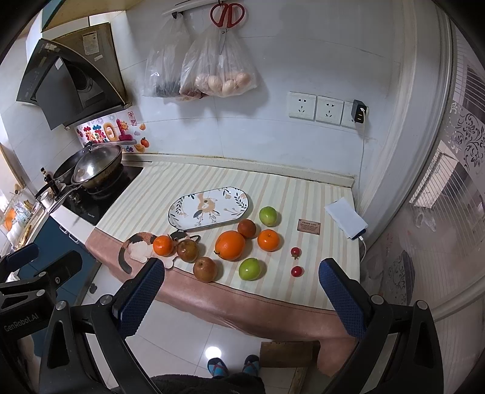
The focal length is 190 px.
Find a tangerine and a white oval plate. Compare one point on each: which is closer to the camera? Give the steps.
Tangerine: pixel (229, 244), depth: about 48.1 cm
White oval plate: pixel (206, 208), depth: about 65.2 cm
Compare the depths: 48.1 < 65.2
Answer: tangerine
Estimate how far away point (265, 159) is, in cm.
74.0
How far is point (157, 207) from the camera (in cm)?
68.6
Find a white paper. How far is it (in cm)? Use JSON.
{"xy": [341, 211], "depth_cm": 58.5}
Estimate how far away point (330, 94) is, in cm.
46.4
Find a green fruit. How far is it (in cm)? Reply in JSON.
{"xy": [250, 268], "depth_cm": 45.0}
